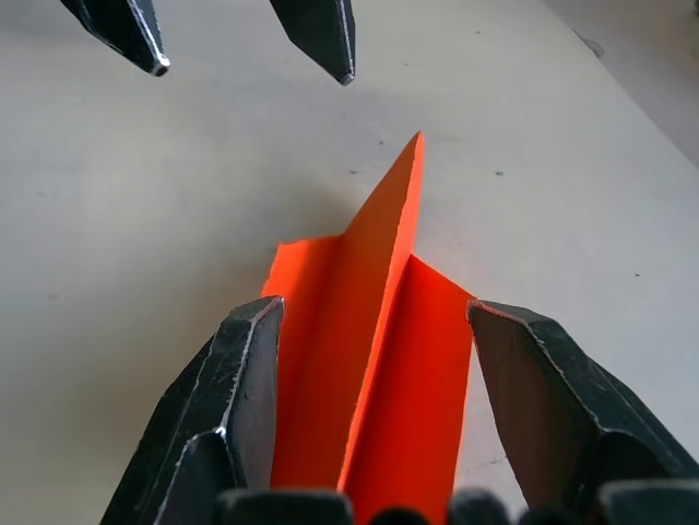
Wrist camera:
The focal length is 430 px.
Prompt: which is nearer, the spot at (348, 140) or the spot at (229, 417)
Response: the spot at (229, 417)

Prompt: which is nearer, the spot at (177, 201) or the spot at (264, 329)
Response: the spot at (264, 329)

Prompt: How far apart are the spot at (212, 183) and the spot at (348, 140) in real space, point to point? Measure in meters.
Response: 0.069 metres

Prompt: Estimate depth: the spot at (212, 183). Measure in meters.
Response: 0.172 metres

